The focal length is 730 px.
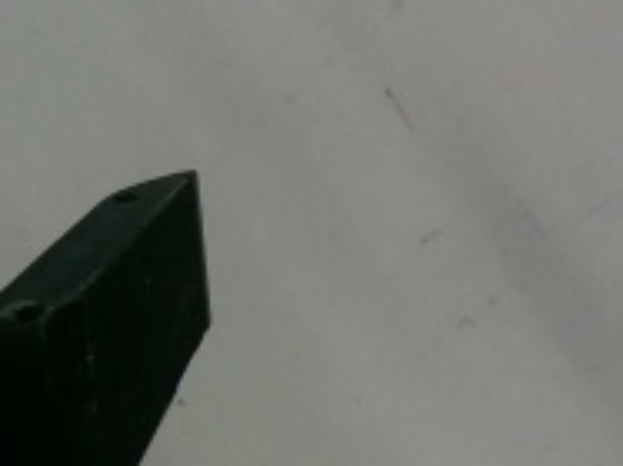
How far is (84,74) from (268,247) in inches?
3.14

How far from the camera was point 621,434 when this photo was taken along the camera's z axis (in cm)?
20.4

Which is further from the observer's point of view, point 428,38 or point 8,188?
point 8,188

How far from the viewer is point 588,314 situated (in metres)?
0.204

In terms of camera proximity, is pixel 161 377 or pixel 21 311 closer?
pixel 21 311

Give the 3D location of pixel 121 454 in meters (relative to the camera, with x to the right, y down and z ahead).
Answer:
(-0.020, 0.023, 0.082)

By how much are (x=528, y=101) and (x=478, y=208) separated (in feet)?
0.114

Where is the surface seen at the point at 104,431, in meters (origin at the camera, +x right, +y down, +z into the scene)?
(-0.020, 0.020, 0.078)

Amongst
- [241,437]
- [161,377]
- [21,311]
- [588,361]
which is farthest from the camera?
[241,437]

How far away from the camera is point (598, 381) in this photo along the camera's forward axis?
20.5 centimetres

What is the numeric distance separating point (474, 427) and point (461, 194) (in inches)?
2.70

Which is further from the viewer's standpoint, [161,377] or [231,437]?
[231,437]

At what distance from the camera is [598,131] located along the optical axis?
0.201 meters

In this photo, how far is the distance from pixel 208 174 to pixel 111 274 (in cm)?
15.0

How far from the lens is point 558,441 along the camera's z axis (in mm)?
208

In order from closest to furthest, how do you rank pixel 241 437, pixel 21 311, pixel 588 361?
pixel 21 311, pixel 588 361, pixel 241 437

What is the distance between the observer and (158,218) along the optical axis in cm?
9.1

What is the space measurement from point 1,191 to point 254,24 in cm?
9.7

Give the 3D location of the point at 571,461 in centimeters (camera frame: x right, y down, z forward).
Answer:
(7.6, 6.6, 20.8)

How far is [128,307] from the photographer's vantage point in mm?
84

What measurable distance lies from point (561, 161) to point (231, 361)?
0.116 metres

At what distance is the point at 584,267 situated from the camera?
0.669ft

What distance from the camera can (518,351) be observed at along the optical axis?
0.210m
